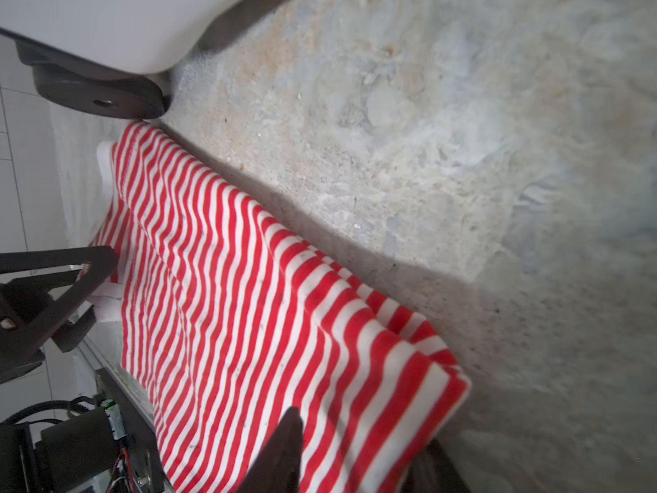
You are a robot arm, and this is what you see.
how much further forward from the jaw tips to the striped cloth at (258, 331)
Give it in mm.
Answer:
47 mm in the pointing direction.
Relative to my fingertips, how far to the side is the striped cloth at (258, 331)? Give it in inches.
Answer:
1.6 in left, more or less.
